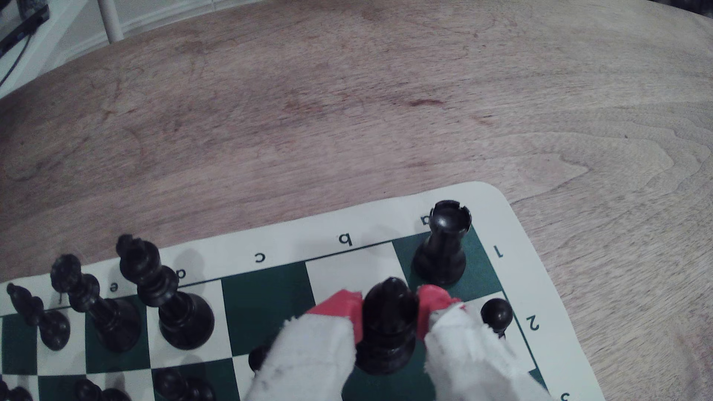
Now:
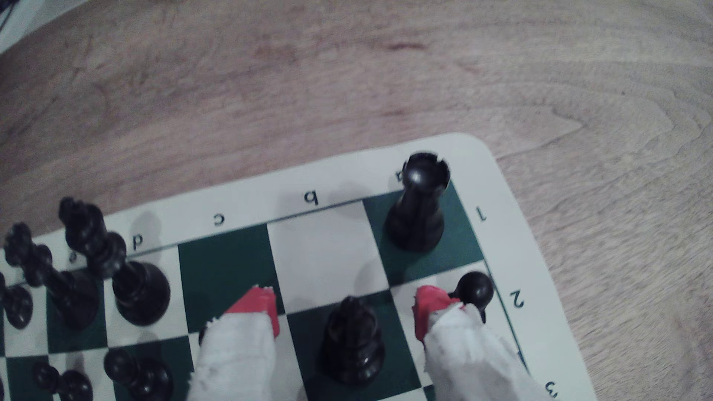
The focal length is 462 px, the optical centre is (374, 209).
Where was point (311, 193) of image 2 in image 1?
[345, 235]
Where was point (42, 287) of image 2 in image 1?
[83, 313]
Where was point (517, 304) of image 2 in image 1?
[533, 327]
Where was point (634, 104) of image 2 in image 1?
[636, 145]
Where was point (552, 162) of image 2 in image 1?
[560, 203]
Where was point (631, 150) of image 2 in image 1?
[633, 188]
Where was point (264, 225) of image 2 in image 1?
[303, 263]
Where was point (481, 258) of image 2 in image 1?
[500, 289]
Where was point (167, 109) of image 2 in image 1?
[204, 156]
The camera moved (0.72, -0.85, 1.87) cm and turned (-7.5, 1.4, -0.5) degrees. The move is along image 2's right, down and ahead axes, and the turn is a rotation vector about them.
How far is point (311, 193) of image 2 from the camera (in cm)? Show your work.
Match in image 1: (345, 235)
Lens distortion: small
Corrected for the turn = (345, 235) rotated by (7.5, -1.4, 0.5) degrees = (334, 174)
Parallax in x = 334 - 311 = 23 px
Pixels from centre = 334 - 374 = -40 px
Depth = (focal length * move right - pixels from centre * move ahead) / parallax = (462 * 0.72 - (-40) * 1.87) / 23 = (332.64 - (-74.8)) / 23 = 407.44 / 23 = 17.7 cm
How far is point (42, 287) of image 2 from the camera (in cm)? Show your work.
Match in image 1: (83, 313)
Lens distortion: too large to triangulate
Depth by eye ≈ 14.8 cm
